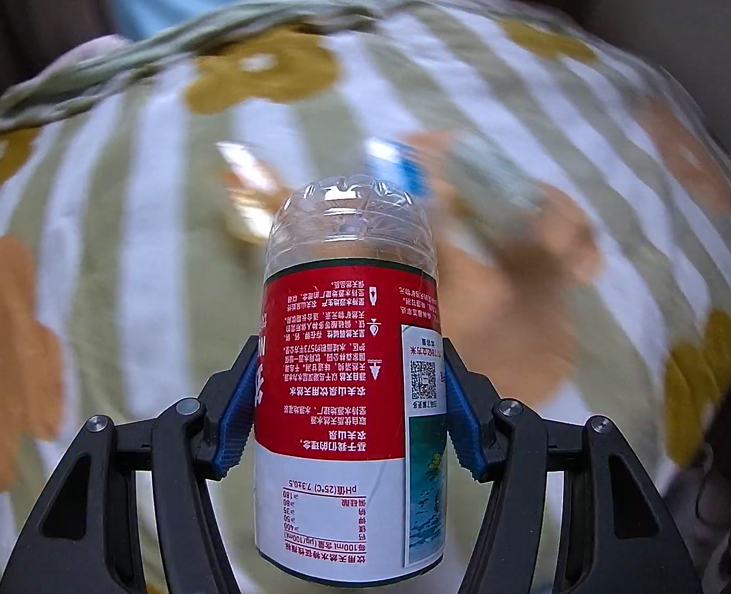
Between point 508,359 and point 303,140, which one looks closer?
point 508,359

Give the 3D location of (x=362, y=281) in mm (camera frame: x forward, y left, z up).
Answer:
(95, 1, 4)

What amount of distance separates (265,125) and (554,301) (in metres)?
0.36

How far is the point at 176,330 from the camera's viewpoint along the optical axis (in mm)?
242

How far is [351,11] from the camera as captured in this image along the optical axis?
1.406ft

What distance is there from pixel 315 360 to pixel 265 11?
646 mm

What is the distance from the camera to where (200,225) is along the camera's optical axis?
0.28m

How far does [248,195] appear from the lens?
246 mm

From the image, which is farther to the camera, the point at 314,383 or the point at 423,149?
the point at 423,149

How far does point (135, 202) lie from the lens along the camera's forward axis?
288 mm

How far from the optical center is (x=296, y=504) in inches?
3.09

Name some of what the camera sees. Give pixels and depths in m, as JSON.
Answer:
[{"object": "red-labelled cup", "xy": [347, 403], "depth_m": 0.085}]

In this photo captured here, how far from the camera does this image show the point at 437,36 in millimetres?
421

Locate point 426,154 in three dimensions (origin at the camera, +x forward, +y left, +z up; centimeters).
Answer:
(32.8, -6.7, 15.1)

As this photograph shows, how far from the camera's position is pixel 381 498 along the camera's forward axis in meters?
0.08

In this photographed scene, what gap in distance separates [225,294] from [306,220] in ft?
0.59

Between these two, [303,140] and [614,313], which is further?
[303,140]

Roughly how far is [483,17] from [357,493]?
2.545ft
